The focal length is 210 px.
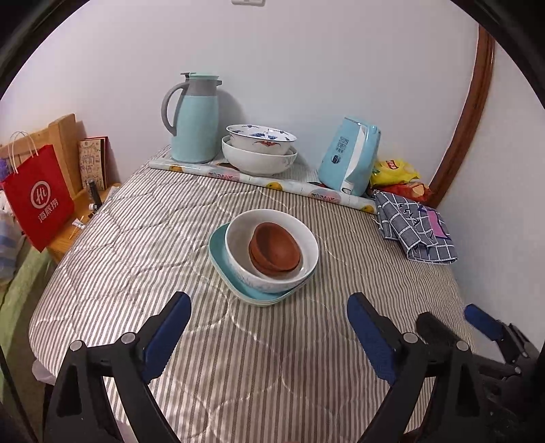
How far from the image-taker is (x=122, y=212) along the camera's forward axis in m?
0.35

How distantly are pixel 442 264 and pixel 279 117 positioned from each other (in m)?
0.64

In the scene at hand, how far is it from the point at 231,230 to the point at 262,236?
0.135 feet

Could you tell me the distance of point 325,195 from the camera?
486mm

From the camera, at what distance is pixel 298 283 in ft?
0.84

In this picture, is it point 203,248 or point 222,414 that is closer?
point 222,414

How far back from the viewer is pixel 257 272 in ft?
0.89

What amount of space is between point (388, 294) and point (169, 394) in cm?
38.1

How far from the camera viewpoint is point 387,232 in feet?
1.45

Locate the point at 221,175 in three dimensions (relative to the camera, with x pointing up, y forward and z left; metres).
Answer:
(0.144, 0.470, 0.113)

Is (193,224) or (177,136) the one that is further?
(177,136)

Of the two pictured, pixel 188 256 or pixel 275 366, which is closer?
pixel 275 366

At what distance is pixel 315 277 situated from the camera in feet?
1.10

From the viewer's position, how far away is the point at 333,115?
0.53 meters

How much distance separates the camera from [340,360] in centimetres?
23.9

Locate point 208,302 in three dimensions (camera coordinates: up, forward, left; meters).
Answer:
(-0.089, 0.266, 0.083)

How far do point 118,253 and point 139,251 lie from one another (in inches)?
1.65
